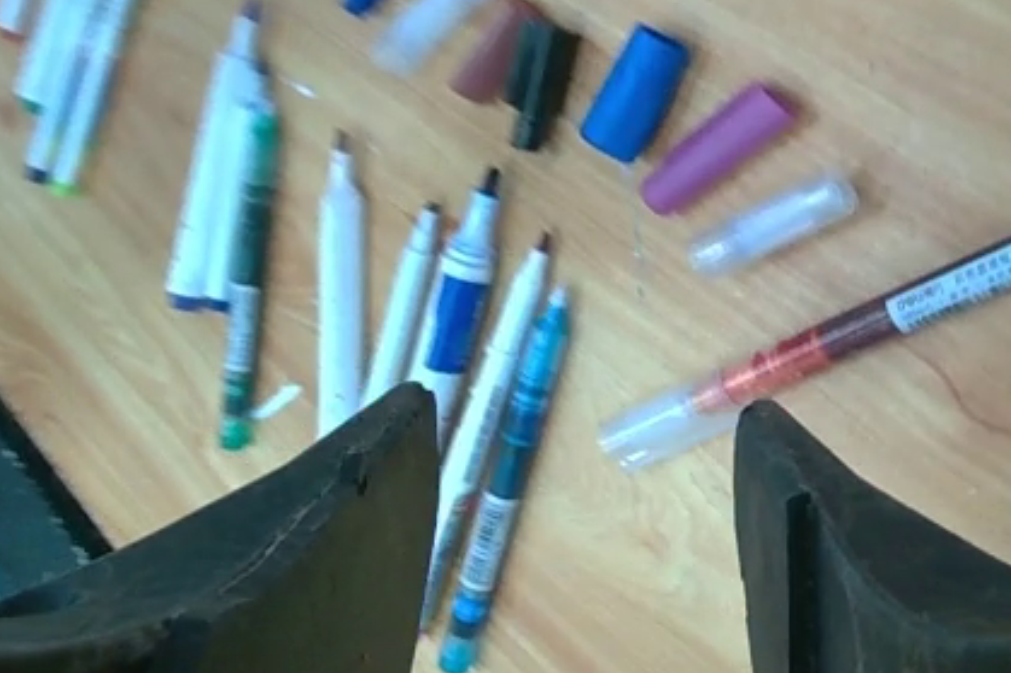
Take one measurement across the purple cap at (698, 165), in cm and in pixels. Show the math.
Physical size ≈ 4.2 cm
Opposite edges: (650, 206), (785, 93)
Apparent size = √((785 − 650)² + (206 − 93)²) = 176 px
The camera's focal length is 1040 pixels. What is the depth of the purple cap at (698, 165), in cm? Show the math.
Distance from the camera = focal length × physical size / apparent size = 1040 × 4.2 / 176 = 24.8 cm
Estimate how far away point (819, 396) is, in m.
0.240
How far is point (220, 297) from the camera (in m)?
0.354
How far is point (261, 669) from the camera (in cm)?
7.8
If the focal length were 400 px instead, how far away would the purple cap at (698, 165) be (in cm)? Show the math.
Distance from the camera = focal length × physical size / apparent size = 400 × 4.2 / 176 = 9.5 cm
